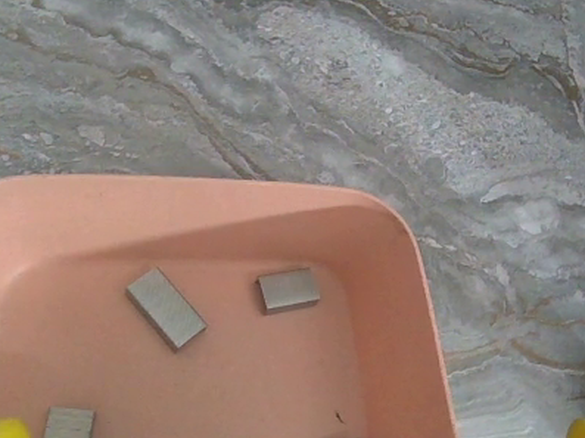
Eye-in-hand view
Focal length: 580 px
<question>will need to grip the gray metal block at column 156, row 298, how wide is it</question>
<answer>Maybe 1.3 centimetres.</answer>
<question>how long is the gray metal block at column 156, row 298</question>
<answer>Approximately 2.6 centimetres.</answer>
